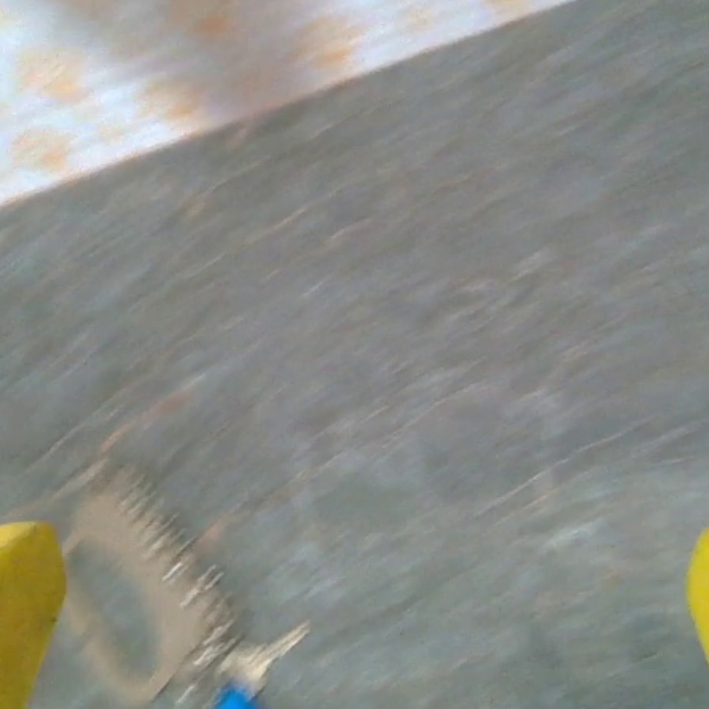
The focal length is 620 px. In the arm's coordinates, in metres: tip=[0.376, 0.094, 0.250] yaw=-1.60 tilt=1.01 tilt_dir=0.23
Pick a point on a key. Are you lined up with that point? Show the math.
Key: pixel (246, 665)
Where the gripper would land if lowered vertically: (570, 628)
Error right in the picture: about -0.168 m
Error up in the picture: about -0.014 m
Picture right, in the arm's axes = (cos(yaw), sin(yaw)) = (cos(-1.60), sin(-1.60)) = (-0.029, -1.000)
Picture up, in the arm's axes = (-sin(yaw), cos(yaw)) = (1.000, -0.029)
Move = error right * picture right + error up * picture up = -0.168 * (-0.029, -1.000) + (-0.014) * (1.000, -0.029) = (-0.009, 0.168) m
New position = tip + move = (0.376, 0.094) + (-0.009, 0.168) = (0.367, 0.262) m
Length of the move = sqrt((-0.009)^2 + 0.168^2) = 0.168 m
Lined up (within 0.02 m)? 0.168 >= 0.02, so no
